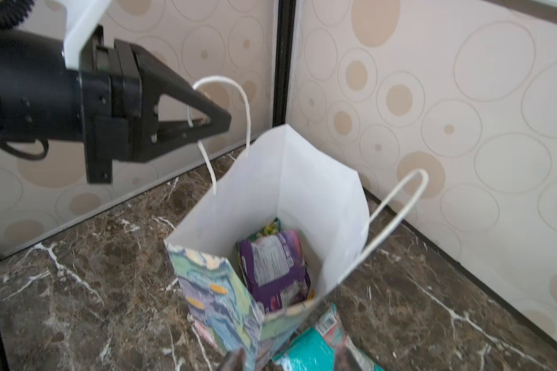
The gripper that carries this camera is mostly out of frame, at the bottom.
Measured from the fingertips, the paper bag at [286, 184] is 0.318 metres away.
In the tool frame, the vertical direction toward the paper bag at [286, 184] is down.
